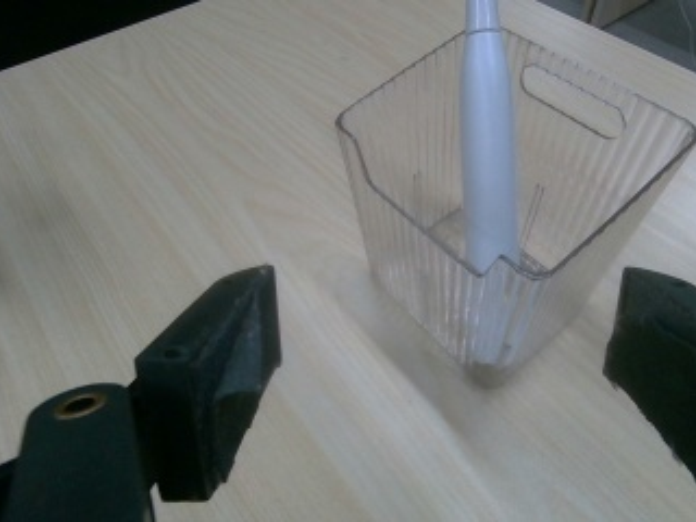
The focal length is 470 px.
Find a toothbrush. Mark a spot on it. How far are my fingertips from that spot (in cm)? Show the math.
Where the fingertips would meet: at (438, 288), depth ≈ 11.2 cm
Toothbrush: at (488, 116), depth ≈ 20.3 cm
Ahead = object depth − fingertip depth = 20.3 − 11.2 = 9.1 cm
Right of the fingertips ≈ 2.8 cm
Down from the fingertips ≈ -6.8 cm
Total distance = √(ahead² + right² + down²) = √(9.1² + 2.8² + (-6.8)²) = 11.7 cm
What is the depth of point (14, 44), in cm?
48.5
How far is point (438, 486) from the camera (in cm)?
20.8
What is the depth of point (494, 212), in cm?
21.0
